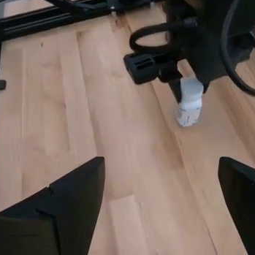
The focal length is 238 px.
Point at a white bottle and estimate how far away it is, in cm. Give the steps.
Position in the image: (189, 108)
Opposite edges: (180, 100), (201, 103)
Size in the image = √((201 − 180)² + (103 − 100)²) = 21 px
Actual size ≈ 3.5 cm
Depth = focal length × actual size ÷ size in the image = 238 × 3.5 ÷ 21 = 39.7 cm
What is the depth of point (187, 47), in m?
0.270
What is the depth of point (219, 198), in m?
0.368
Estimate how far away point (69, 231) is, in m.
0.067
